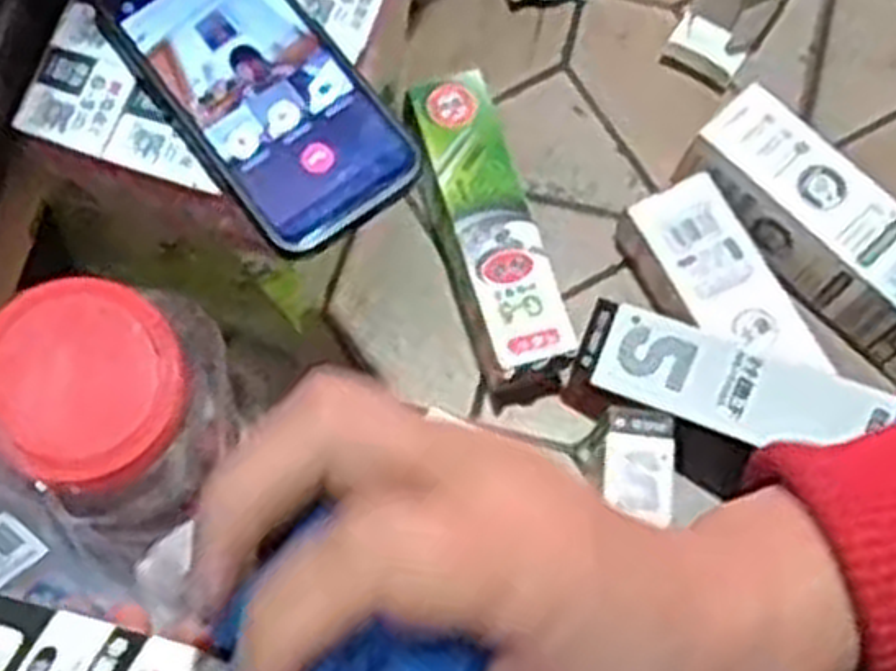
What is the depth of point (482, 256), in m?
0.692
